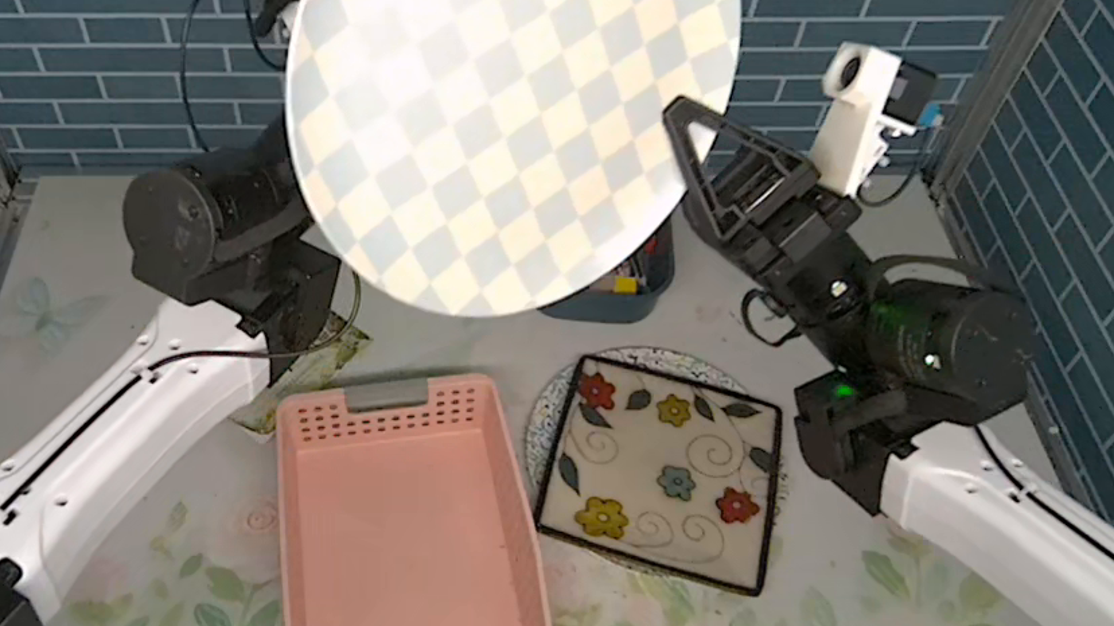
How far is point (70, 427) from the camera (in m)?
0.487
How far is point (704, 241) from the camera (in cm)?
56.9
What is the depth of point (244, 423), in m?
0.995
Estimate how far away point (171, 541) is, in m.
0.928
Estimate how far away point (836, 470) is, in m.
0.586
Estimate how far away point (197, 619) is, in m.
0.879
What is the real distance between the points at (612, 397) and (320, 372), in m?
0.304
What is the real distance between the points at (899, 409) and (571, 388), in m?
0.478
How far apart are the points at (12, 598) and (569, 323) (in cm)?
73.8
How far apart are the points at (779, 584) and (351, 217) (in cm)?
64.5
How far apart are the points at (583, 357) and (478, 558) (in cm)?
23.8
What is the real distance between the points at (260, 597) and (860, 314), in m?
0.588
